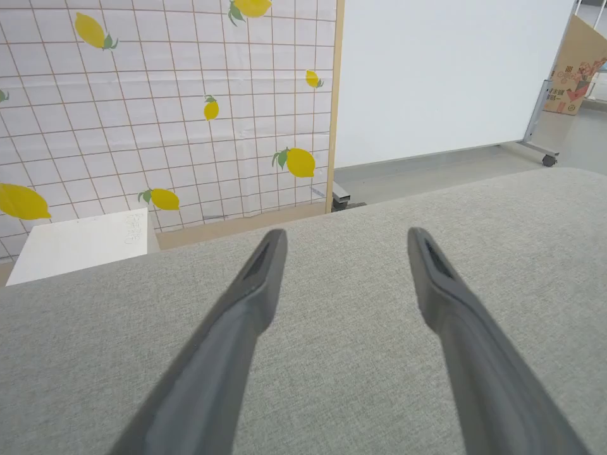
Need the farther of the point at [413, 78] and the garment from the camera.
garment not found
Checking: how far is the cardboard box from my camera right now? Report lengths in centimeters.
198.4
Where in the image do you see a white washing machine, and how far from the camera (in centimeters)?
no white washing machine visible
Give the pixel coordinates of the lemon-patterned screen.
[119, 107]
